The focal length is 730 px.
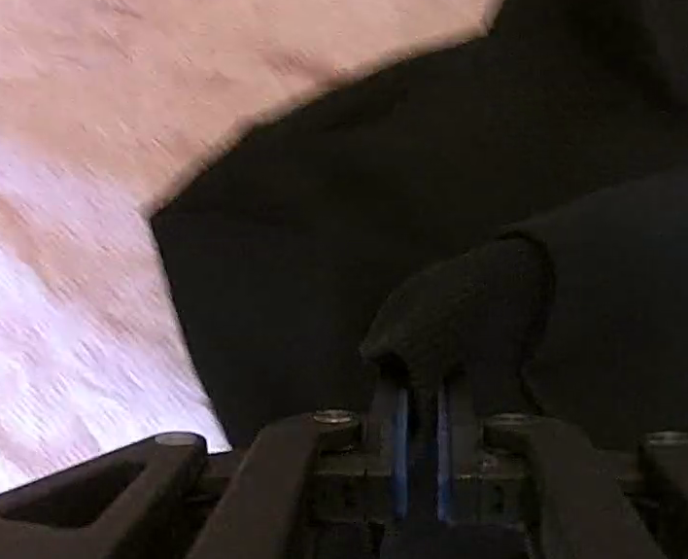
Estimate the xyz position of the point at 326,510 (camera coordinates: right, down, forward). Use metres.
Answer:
(-0.003, 0.034, 0.104)

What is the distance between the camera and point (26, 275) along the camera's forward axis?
271mm

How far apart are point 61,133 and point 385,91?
139 millimetres

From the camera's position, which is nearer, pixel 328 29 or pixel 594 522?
pixel 594 522

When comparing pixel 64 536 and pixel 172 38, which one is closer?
pixel 64 536

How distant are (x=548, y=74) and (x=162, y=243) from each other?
177 mm

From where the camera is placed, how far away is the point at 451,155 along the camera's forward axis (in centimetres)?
28.1

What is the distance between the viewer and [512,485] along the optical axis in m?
0.10

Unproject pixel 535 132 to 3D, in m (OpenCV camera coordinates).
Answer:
(0.077, -0.060, 0.289)

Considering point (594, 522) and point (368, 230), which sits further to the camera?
point (368, 230)

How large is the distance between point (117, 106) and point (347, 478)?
24.4cm

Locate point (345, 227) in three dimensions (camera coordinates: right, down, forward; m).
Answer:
(0.000, -0.019, 0.263)

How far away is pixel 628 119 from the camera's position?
29.5cm

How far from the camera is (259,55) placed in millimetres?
314

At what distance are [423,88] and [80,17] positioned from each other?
169 millimetres

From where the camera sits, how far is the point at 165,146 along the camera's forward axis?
29.4 centimetres

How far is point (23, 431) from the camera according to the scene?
248mm

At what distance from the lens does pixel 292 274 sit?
0.25m

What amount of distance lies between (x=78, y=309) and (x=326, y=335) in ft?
0.32

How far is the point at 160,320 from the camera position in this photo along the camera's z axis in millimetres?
267
